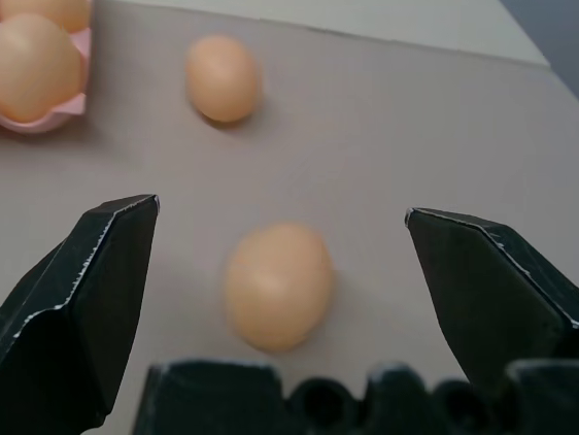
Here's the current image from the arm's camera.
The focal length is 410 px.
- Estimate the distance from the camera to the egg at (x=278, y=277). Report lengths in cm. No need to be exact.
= 15
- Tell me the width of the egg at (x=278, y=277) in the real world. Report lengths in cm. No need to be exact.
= 4
